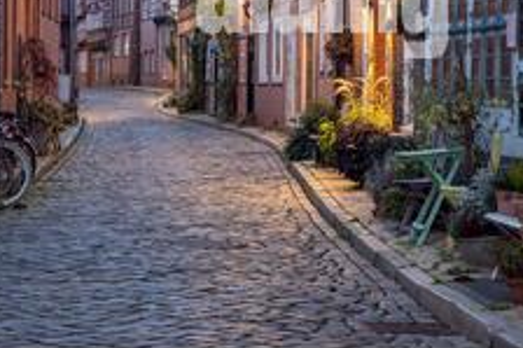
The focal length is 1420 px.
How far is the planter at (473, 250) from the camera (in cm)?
1052.3
